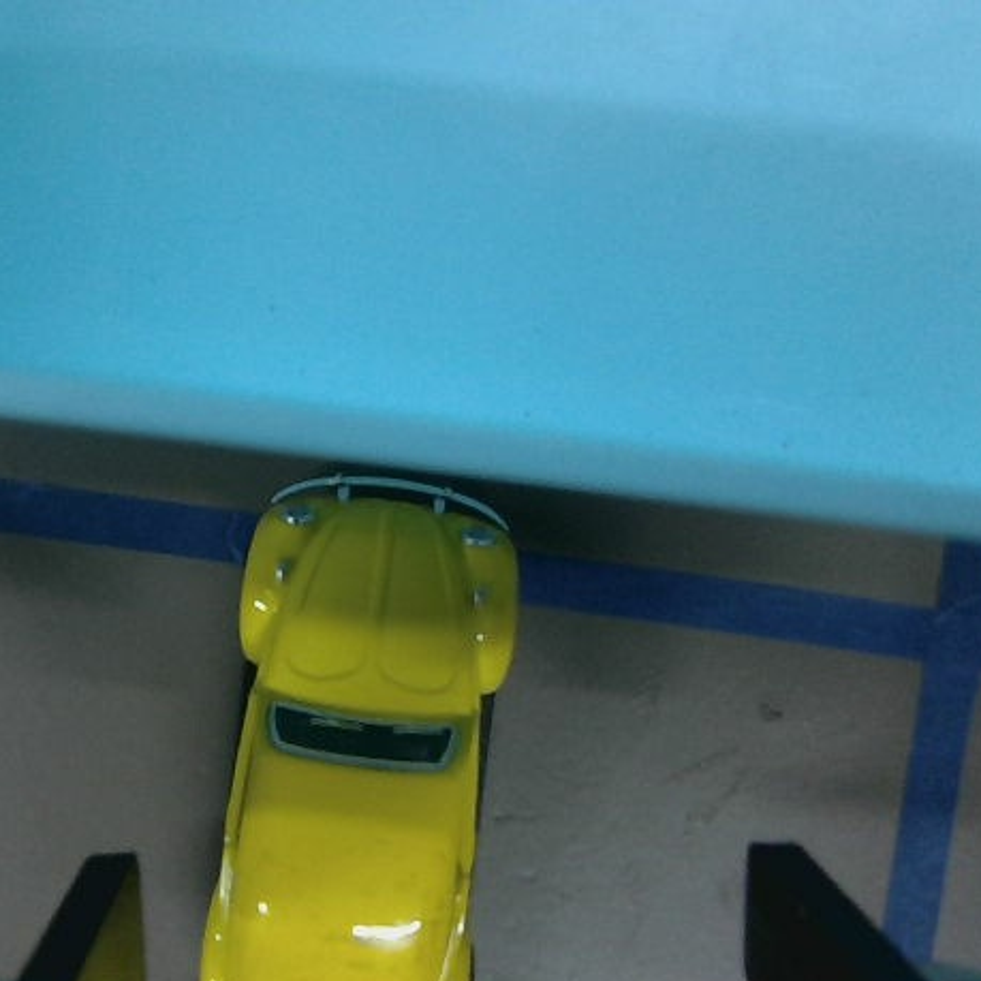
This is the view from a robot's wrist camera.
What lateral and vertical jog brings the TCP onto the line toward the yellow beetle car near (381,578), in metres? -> 0.009 left, 0.047 up
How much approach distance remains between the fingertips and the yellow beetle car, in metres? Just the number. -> 0.009
